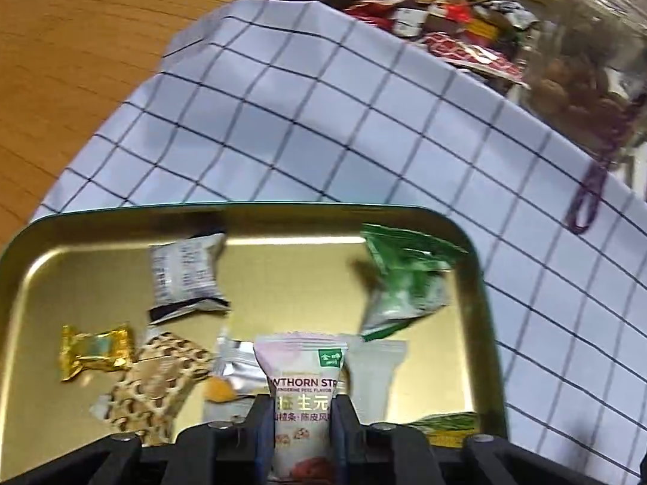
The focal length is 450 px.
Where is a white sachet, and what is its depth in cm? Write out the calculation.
Position in the image: (189, 277)
Edge pixels: (184, 239), (189, 315)
Apparent size = √((189 − 184)² + (315 − 239)²) = 76 px
Actual size ≈ 4.6 cm
Distance = focal length × actual size / apparent size = 450 × 4.6 / 76 = 27.2 cm
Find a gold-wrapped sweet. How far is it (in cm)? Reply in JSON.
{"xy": [96, 352], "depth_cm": 24.1}
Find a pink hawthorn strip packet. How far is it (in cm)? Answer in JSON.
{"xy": [302, 408], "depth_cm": 14.5}
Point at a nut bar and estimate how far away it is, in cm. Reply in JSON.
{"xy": [153, 384], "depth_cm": 23.0}
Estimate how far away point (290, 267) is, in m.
0.282
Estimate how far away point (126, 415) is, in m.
0.229
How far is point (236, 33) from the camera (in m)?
0.302
